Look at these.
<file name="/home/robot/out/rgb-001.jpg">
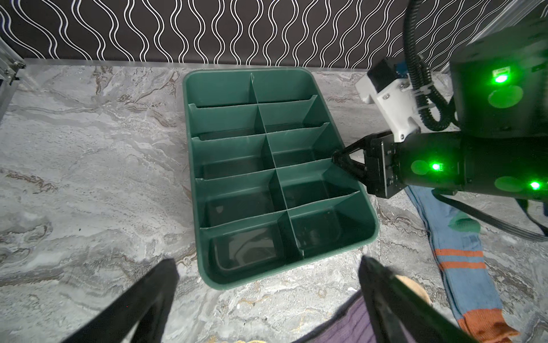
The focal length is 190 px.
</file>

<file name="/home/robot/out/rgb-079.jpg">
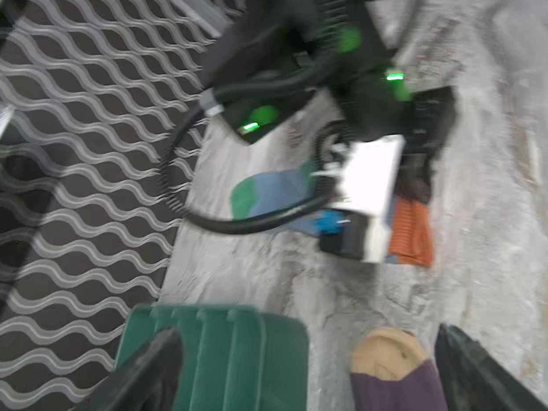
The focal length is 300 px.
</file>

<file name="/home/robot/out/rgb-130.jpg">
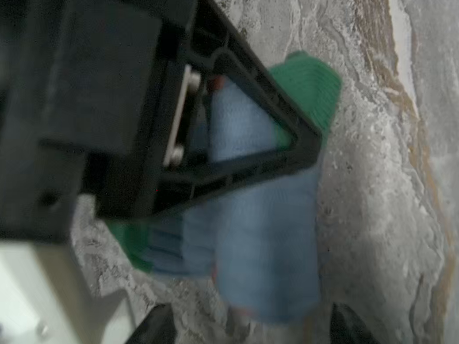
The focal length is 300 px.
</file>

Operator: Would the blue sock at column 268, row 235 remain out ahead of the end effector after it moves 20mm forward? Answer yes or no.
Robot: Yes
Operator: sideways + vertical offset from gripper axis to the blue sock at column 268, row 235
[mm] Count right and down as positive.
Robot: [7, -6]
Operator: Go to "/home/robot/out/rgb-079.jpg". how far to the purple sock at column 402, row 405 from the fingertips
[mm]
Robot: 220
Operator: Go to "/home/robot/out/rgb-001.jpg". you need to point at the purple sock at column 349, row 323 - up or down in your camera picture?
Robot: down
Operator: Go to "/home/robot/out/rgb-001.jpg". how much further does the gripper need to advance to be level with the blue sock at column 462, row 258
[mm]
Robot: 170
